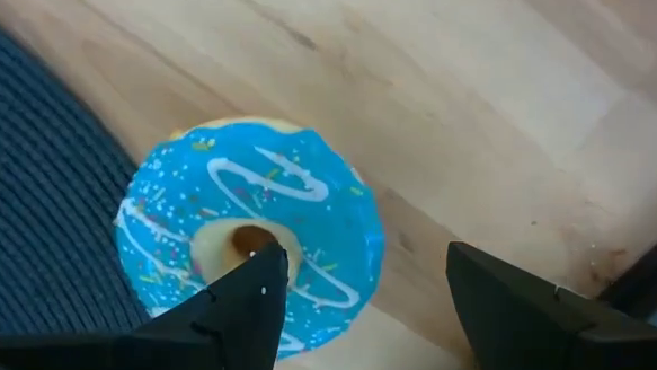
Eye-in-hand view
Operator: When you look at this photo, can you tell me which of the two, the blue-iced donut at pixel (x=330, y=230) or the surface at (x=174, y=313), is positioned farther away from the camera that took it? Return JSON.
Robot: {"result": "blue-iced donut at pixel (x=330, y=230)"}
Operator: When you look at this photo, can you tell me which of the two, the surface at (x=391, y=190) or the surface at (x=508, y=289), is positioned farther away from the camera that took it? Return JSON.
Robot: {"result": "surface at (x=391, y=190)"}
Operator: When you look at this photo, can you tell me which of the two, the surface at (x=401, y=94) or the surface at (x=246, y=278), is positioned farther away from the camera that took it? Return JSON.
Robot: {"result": "surface at (x=401, y=94)"}
